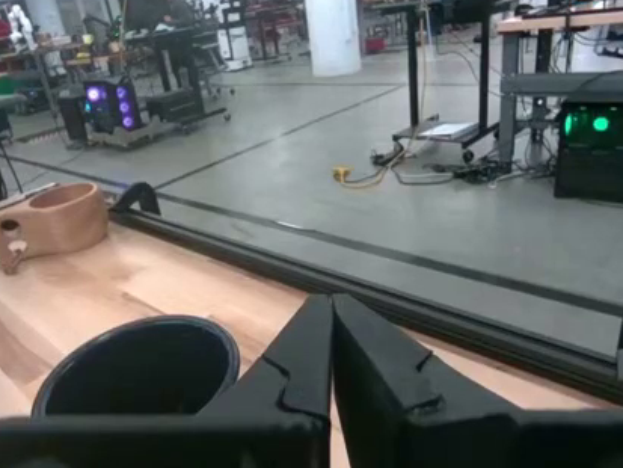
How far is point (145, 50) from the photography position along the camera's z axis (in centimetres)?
484.0

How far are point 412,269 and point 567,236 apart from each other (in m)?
0.727

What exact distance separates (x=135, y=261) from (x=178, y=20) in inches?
196.78

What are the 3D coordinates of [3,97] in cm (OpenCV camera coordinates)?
(-70.2, -31.1, 105.6)

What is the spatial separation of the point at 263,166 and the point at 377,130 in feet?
3.528

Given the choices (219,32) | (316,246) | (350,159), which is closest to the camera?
(316,246)

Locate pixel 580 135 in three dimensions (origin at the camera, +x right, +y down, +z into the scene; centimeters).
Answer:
(134.0, -49.5, 251.0)

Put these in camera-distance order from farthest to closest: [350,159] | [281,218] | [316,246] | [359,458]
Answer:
[350,159] > [281,218] > [316,246] > [359,458]

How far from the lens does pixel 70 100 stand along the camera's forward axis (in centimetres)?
478.8

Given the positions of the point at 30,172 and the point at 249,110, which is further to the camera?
the point at 249,110

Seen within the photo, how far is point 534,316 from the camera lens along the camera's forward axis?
1765 millimetres

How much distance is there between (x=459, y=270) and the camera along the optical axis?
2098 millimetres

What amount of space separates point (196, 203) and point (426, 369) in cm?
322.8

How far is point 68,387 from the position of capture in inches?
9.92

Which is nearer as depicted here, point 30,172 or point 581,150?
point 581,150

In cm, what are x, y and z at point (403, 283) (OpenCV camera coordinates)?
(37.9, 20.4, 206.8)

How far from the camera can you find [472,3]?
2.891 metres

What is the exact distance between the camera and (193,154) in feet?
13.648

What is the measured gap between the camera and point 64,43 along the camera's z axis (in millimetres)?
4557

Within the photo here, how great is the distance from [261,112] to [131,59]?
1421mm

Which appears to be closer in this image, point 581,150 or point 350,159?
point 581,150

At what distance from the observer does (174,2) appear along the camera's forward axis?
4.806 meters

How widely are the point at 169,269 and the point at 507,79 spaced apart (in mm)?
2704
